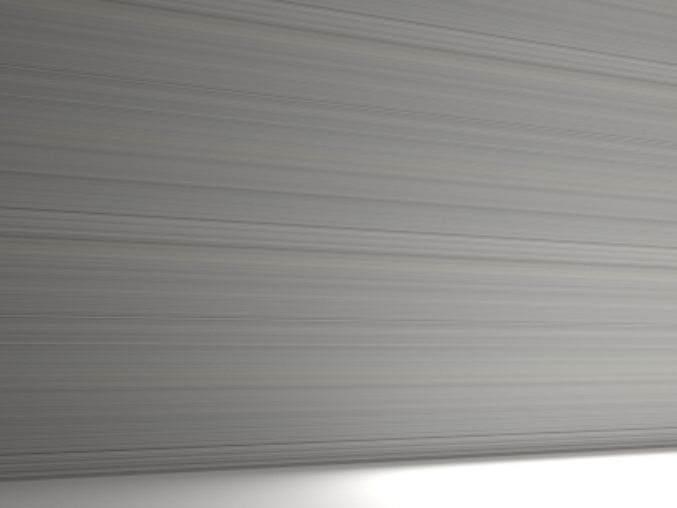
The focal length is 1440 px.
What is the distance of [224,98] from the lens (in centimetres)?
553

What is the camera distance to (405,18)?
5902mm

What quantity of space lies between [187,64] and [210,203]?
21.0 inches

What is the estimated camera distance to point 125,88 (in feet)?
17.5

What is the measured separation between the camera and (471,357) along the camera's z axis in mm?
6199

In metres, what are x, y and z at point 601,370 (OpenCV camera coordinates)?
(1.22, 0.54, 6.57)

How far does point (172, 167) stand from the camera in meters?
5.45

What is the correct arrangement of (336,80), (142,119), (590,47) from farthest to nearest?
1. (590,47)
2. (336,80)
3. (142,119)

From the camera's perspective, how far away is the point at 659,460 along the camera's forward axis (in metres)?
6.46

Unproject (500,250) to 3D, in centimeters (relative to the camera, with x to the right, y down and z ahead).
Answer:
(71, -1, 624)

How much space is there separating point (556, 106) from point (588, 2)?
51 cm

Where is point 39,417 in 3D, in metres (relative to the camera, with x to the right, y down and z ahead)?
(-1.06, 0.58, 5.27)

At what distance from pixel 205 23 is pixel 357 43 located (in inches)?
26.3

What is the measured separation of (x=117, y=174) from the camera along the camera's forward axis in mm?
5343

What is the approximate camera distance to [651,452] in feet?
21.9

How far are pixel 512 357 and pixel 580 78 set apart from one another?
4.24ft

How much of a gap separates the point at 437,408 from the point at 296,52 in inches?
64.2

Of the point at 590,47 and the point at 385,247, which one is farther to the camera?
the point at 590,47

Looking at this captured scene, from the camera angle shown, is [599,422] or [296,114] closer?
[296,114]

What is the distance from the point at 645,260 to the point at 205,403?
229 centimetres

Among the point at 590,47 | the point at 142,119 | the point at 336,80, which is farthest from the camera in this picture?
the point at 590,47

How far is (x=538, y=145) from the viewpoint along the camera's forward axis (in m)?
6.29

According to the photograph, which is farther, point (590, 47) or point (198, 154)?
point (590, 47)
